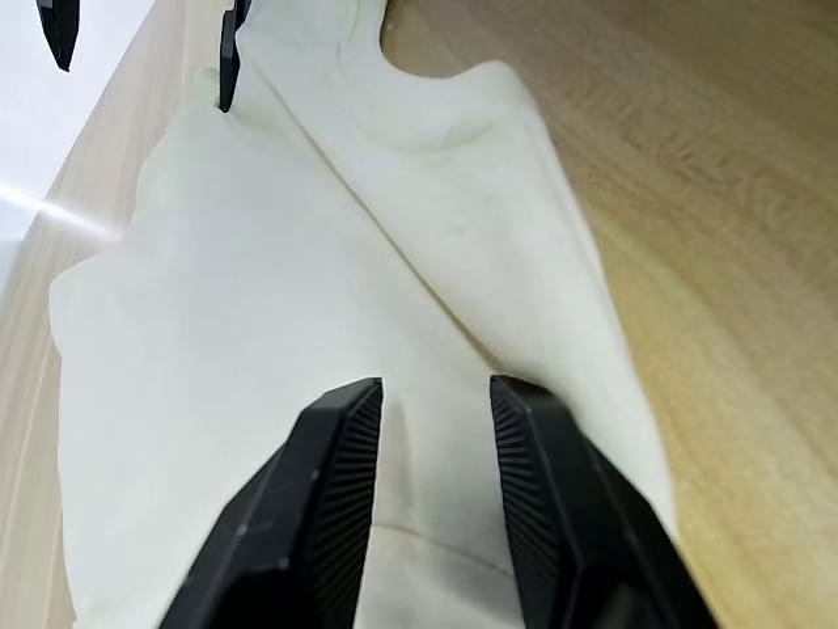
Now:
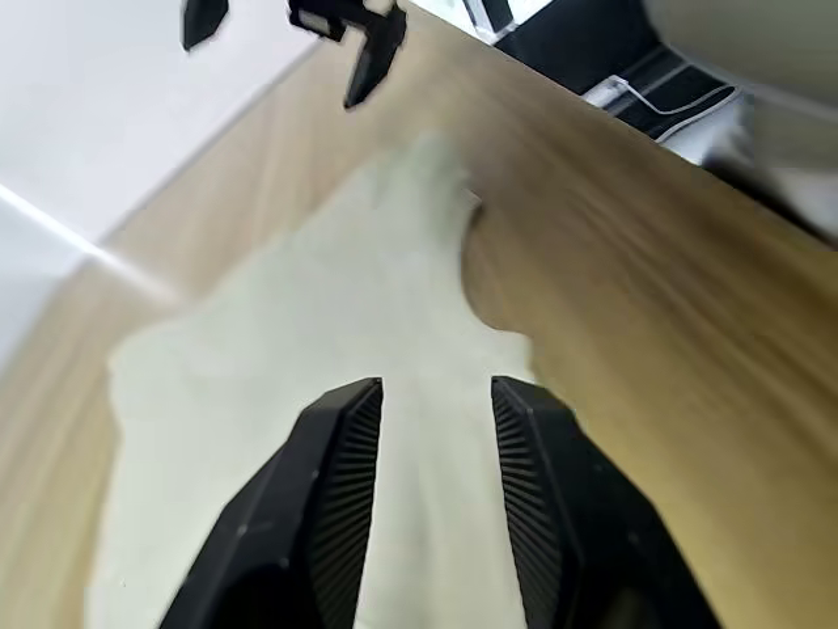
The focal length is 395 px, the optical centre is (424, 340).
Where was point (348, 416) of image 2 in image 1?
on the gripper
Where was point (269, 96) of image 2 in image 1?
out of view
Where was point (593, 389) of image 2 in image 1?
[663, 186]
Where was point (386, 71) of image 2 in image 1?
out of view
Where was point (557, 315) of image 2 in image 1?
[584, 91]
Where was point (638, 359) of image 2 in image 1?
[738, 118]
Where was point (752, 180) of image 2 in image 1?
out of view
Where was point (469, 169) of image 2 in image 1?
out of view
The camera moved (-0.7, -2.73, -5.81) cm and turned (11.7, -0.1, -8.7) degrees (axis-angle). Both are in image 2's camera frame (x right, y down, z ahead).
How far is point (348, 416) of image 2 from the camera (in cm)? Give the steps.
Same point in image 1: it moves with the camera, so can't triangulate
Depth by eye ≈ 7.4 cm
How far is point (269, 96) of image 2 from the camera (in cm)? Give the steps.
Same point in image 1: out of view, so can't triangulate
Depth by eye ≈ 70.0 cm
